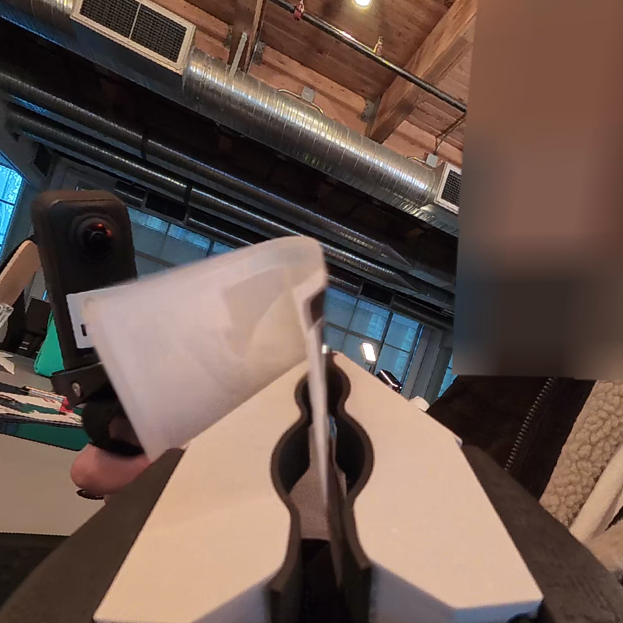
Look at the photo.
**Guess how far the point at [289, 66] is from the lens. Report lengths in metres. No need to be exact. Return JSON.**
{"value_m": 4.4}

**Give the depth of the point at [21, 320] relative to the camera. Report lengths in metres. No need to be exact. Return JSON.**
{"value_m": 2.8}

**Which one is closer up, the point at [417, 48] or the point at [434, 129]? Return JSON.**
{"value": "point at [417, 48]"}

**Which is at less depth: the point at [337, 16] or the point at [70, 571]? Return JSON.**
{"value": "point at [70, 571]"}

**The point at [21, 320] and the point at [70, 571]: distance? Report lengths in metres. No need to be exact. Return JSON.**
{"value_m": 3.1}

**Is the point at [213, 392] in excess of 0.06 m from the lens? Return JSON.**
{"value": true}

